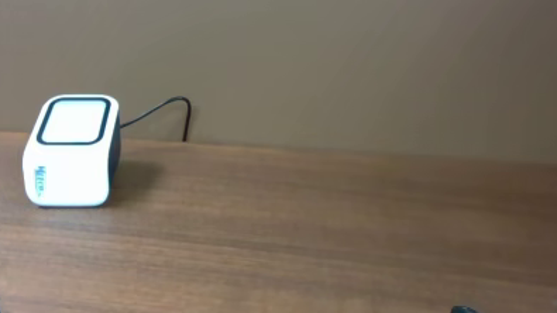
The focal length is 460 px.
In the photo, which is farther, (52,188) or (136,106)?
(136,106)

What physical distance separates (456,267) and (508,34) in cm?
30.1

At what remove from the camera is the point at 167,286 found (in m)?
0.367

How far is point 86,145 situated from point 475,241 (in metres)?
0.400

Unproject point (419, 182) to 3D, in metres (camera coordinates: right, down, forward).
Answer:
(0.165, 0.031, 0.569)

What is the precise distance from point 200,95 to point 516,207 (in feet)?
1.298

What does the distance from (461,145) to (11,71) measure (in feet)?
2.038

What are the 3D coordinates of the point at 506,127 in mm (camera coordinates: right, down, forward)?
(288, -37, 620)

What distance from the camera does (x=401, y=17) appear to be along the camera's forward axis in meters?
0.562

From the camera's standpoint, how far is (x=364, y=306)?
36.9 cm

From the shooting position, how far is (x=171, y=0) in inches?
21.90

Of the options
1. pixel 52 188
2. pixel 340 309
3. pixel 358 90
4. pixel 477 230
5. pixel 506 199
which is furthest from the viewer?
pixel 358 90

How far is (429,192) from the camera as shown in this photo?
1.799 ft

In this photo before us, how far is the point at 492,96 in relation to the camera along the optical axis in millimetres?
602

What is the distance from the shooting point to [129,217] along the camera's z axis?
0.456 metres

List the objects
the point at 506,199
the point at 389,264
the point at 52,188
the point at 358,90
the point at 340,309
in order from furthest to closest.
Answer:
the point at 358,90, the point at 506,199, the point at 52,188, the point at 389,264, the point at 340,309

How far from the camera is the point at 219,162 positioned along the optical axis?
582mm

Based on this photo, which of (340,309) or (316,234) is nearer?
(340,309)

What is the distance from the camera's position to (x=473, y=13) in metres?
0.559

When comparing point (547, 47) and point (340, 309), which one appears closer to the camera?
point (340, 309)

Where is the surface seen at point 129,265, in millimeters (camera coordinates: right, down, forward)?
(-131, 96, 387)

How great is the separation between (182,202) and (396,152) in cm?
30.8

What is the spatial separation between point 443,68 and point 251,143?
0.260m
